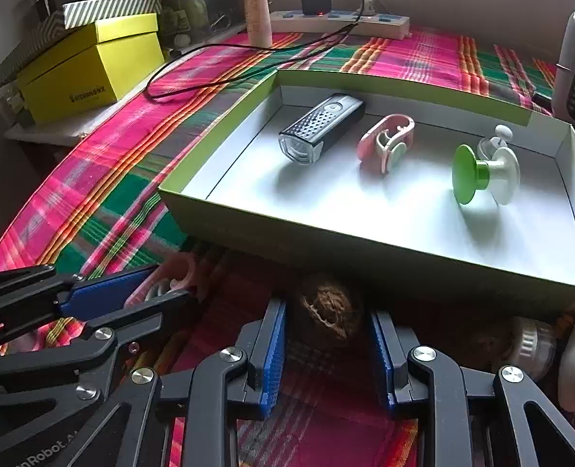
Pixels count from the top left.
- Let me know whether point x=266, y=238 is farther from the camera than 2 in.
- yep
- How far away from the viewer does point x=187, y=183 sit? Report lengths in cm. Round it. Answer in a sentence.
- The range from the camera to point x=187, y=183 is 16 cm.
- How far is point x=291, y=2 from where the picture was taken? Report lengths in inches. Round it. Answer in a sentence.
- The camera sees point x=291, y=2 at a depth of 19 in.
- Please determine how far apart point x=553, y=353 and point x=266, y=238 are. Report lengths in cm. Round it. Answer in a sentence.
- Taking depth into account, point x=553, y=353 and point x=266, y=238 are 13 cm apart.
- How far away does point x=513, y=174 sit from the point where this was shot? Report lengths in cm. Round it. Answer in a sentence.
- Along the camera's viewing axis, point x=513, y=174 is 12 cm out.
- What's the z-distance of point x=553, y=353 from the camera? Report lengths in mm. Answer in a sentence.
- The camera is separated from point x=553, y=353 by 71 mm.
